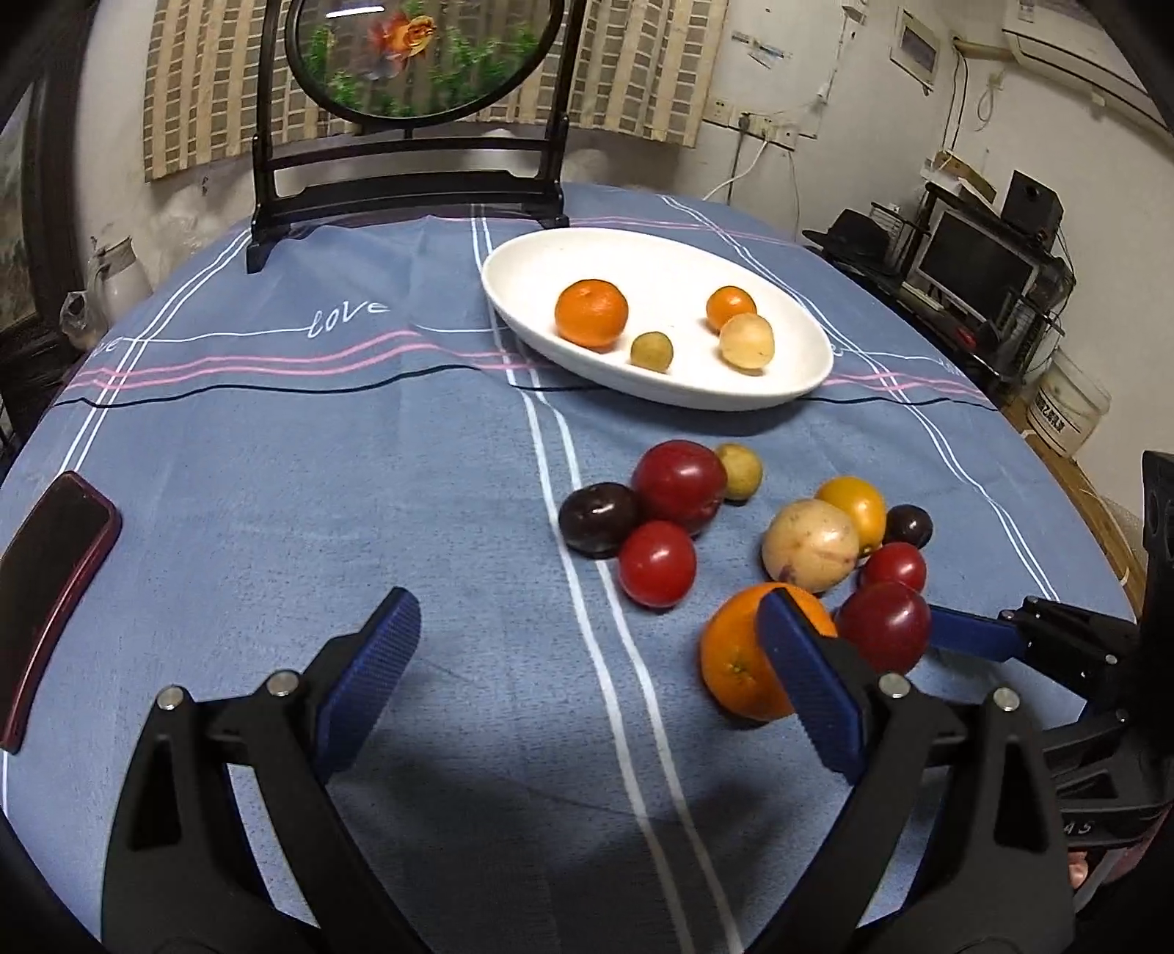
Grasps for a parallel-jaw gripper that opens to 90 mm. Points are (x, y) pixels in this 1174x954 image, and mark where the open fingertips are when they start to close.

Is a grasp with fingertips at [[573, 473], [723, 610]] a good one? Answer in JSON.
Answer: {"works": true}

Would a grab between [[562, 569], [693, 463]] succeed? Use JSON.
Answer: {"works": true}

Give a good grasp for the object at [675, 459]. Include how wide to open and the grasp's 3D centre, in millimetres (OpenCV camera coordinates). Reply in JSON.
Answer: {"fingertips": [[615, 475], [710, 553]], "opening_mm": 52, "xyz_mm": [30, 19, 181]}

